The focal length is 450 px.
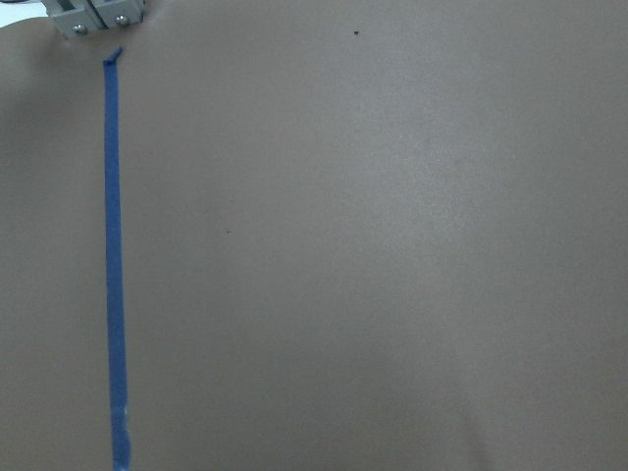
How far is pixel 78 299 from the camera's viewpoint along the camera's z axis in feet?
0.909

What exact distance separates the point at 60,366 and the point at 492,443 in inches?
9.52

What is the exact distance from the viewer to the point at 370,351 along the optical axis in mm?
252

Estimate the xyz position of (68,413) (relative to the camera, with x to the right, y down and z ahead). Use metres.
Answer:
(-0.138, 0.100, 0.253)

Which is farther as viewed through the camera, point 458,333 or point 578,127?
point 578,127

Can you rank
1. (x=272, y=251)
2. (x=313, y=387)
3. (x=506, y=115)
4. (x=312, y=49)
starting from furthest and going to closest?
(x=312, y=49), (x=506, y=115), (x=272, y=251), (x=313, y=387)

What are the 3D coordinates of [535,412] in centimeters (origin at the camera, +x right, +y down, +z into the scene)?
(11.3, 9.2, 23.4)

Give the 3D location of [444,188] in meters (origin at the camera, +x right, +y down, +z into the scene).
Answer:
(0.081, -0.028, 0.284)

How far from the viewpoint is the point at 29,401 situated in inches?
10.10

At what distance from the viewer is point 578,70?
1.010 feet

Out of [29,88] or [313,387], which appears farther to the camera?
[29,88]

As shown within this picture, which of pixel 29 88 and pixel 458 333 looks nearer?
pixel 458 333

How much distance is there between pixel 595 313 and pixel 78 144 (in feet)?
1.132

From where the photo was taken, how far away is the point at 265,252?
27.8 centimetres

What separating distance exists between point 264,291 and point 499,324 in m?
0.135

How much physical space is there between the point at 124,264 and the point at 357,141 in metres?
0.169

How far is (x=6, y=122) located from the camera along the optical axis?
33.3cm

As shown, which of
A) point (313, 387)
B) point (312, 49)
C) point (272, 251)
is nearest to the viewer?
point (313, 387)

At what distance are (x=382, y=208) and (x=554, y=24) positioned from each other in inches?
7.53

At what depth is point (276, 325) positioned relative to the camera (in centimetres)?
26.1

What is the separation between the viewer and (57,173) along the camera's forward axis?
31.3 cm

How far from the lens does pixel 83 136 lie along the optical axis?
12.67 inches

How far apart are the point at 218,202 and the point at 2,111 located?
0.190 meters
